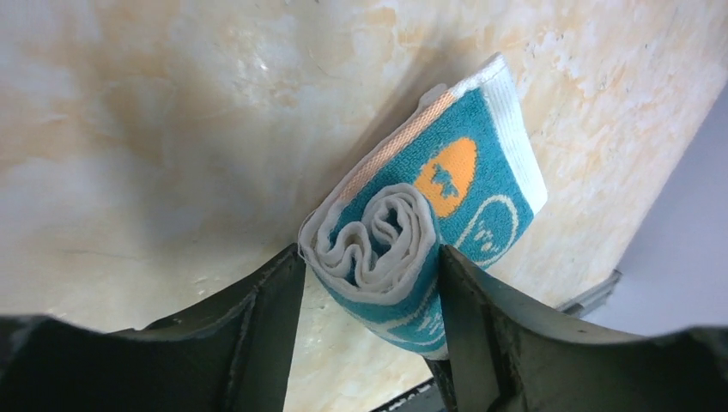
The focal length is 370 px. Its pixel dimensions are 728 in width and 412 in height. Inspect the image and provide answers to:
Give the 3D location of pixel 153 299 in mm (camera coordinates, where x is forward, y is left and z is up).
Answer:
(124, 73, -31)

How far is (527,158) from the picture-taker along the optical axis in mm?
193

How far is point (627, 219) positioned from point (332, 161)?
0.563 m

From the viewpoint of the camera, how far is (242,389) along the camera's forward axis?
0.077 metres

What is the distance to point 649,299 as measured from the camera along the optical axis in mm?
701

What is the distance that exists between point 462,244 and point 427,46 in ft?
0.329

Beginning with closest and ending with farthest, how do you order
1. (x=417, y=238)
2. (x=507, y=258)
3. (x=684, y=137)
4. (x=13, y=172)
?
(x=13, y=172) < (x=417, y=238) < (x=507, y=258) < (x=684, y=137)

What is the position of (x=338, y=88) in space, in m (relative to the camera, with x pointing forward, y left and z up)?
(0.132, 0.011, 0.042)

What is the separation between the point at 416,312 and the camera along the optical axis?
0.138 meters

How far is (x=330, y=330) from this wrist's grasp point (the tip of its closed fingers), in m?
0.069

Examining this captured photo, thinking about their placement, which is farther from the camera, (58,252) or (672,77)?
(672,77)

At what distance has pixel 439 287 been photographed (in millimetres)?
143

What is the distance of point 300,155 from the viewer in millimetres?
135

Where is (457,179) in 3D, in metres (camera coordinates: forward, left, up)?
(0.171, -0.040, 0.012)

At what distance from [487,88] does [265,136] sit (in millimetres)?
90

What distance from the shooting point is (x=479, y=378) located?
0.092 metres

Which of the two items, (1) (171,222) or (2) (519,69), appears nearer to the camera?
(1) (171,222)

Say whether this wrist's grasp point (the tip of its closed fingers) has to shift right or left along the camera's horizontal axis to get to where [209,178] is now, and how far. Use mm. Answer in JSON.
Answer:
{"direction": "left", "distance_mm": 51}

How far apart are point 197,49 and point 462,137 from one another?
0.104 m

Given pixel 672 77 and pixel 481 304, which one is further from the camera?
pixel 672 77

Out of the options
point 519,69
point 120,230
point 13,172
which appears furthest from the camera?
point 519,69

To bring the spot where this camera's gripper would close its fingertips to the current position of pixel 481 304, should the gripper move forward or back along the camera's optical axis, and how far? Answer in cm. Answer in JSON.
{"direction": "back", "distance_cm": 5.9}

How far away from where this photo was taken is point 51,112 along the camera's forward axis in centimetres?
8.6

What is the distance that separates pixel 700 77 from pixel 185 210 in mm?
567

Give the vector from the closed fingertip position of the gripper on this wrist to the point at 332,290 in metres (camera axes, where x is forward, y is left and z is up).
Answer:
(-0.016, 0.013, -0.011)

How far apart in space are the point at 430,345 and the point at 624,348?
0.127 metres

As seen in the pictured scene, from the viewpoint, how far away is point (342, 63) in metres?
0.128
